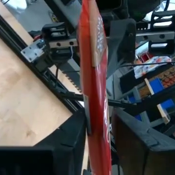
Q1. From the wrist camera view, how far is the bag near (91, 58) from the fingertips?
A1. About 4.3 cm.

